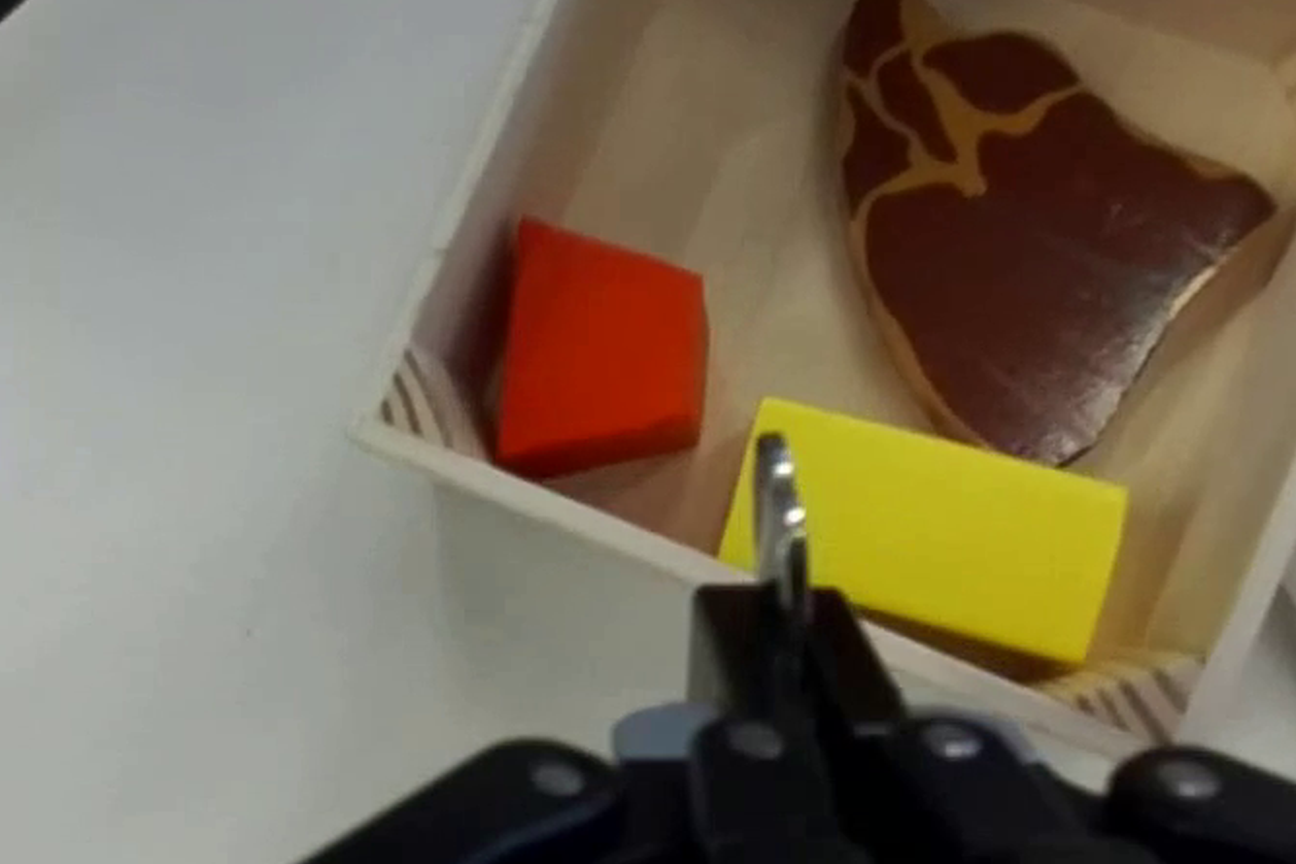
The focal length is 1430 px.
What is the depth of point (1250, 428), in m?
0.23
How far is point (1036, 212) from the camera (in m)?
0.25
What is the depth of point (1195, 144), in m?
0.26
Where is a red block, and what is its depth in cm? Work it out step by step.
Pixel: (603, 338)
Edge pixels: (594, 467), (617, 247)
Span in the image = sqrt((617 - 594)^2 + (467 - 247)^2) = 221 px
Real span ≈ 3.6 cm
Depth = focal length * real span / span in the image = 1430 * 3.6 / 221 = 23.3 cm
